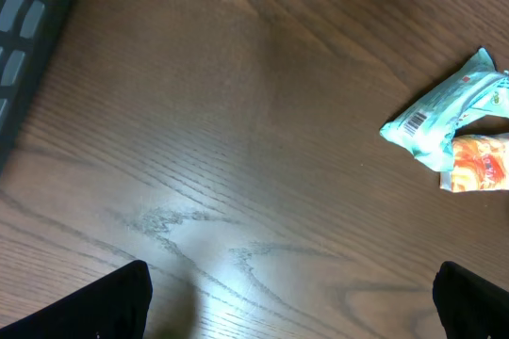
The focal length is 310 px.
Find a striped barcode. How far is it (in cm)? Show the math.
Location: (418, 118)
Edge pixels: (407, 132), (422, 112)
Apparent size = √((422 − 407)² + (132 − 112)²) = 25 px
True size ≈ 2.3 cm
Depth = focal length × true size ÷ apparent size = 310 × 2.3 ÷ 25 = 28.5 cm
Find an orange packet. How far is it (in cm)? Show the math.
Location: (489, 159)
Edge pixels: (480, 136), (483, 190)
Apparent size = √((483 − 480)² + (190 − 136)²) = 54 px
True size ≈ 5.2 cm
Depth = focal length × true size ÷ apparent size = 310 × 5.2 ÷ 54 = 29.9 cm
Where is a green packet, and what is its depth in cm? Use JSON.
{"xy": [476, 94], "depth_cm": 26.1}
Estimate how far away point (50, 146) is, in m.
0.268
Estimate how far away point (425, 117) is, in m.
0.275
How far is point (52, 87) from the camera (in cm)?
26.0
